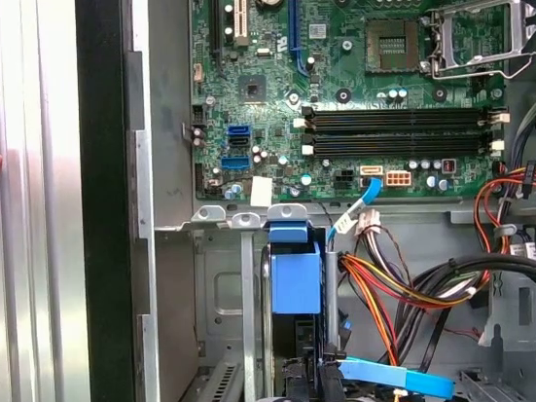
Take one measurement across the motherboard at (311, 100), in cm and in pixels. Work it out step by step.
Actual size: about 24.6 cm
Edge pixels: (193, 100), (503, 100)
Size in the image = 503 - 193 = 310 px
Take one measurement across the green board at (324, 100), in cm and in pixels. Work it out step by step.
Actual size: about 24.5 cm
Edge pixels: (193, 100), (502, 100)
Size in the image = 502 - 193 = 309 px
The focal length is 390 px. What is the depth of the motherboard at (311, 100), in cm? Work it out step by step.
Depth = focal length * actual size / size in the image = 390 * 24.6 / 310 = 30.9 cm
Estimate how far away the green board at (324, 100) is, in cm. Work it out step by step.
Depth = focal length * actual size / size in the image = 390 * 24.5 / 309 = 30.9 cm
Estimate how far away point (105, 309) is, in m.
0.156
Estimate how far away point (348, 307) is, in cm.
32.4
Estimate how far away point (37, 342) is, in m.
0.339
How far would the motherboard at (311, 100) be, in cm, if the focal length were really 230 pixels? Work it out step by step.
Depth = focal length * actual size / size in the image = 230 * 24.6 / 310 = 18.3 cm
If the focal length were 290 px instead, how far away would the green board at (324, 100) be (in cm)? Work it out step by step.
Depth = focal length * actual size / size in the image = 290 * 24.5 / 309 = 23.0 cm
